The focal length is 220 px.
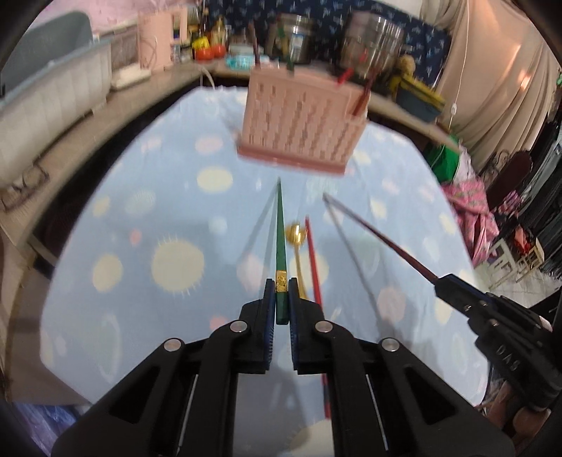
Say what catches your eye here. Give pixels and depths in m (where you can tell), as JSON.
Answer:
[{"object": "pink perforated utensil basket", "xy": [302, 130], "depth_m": 0.290}, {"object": "green chopstick", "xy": [279, 229]}]

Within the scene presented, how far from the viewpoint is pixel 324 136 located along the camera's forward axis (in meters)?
0.298

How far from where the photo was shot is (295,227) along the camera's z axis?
0.256 metres

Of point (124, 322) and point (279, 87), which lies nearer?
point (124, 322)

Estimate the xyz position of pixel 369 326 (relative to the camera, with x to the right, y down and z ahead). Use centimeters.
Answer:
(10.0, 11.2, 21.2)

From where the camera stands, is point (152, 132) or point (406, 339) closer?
point (406, 339)

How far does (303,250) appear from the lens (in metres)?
0.256

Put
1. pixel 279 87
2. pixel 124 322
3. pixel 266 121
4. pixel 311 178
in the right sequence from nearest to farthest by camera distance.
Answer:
pixel 124 322 → pixel 279 87 → pixel 266 121 → pixel 311 178

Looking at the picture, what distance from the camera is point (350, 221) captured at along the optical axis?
29.8 cm

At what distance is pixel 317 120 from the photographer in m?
0.276

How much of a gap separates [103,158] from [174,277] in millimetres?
309

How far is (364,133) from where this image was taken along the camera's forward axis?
1.625ft

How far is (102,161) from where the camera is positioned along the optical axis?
0.291m

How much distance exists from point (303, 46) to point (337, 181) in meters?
0.856

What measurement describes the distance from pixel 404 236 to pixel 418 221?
6.3 centimetres

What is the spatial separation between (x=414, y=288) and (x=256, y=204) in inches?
9.77

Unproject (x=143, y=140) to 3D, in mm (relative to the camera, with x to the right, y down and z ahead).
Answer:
(-258, -163, 320)

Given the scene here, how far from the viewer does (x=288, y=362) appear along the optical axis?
17.8 centimetres
